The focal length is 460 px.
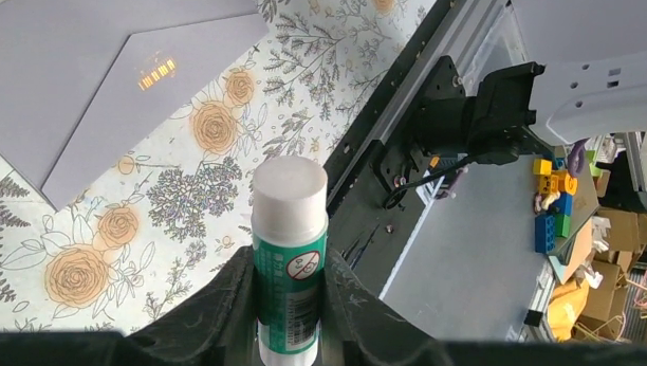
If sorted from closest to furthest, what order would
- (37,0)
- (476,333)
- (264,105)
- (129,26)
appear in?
(37,0), (129,26), (264,105), (476,333)

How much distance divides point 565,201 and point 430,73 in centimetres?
44.5

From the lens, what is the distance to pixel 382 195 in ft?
1.65

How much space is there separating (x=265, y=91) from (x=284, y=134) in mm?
42

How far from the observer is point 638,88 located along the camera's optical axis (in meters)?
0.36

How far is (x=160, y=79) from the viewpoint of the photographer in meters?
0.32

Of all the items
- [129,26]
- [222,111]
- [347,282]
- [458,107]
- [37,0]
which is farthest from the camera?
[458,107]

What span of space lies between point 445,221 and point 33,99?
19.18 inches

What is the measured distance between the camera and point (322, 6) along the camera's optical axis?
43.7 centimetres

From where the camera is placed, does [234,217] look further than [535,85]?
No

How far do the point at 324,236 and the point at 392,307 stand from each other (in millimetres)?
437

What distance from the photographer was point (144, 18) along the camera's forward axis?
1.017 feet

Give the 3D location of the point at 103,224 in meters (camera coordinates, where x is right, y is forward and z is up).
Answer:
(-0.148, 0.295, -0.028)

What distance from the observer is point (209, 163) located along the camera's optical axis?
35.2 centimetres

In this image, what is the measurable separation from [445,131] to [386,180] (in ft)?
0.28

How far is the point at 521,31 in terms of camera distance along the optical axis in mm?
752

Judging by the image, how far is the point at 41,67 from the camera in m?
0.27

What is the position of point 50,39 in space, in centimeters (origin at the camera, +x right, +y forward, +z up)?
(-16.7, 26.8, 8.7)

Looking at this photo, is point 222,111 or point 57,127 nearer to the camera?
point 57,127

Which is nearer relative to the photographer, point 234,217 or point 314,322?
point 314,322

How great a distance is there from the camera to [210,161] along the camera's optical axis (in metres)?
0.35

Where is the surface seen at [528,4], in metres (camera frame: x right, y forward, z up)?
(0.309, 0.718, 0.270)
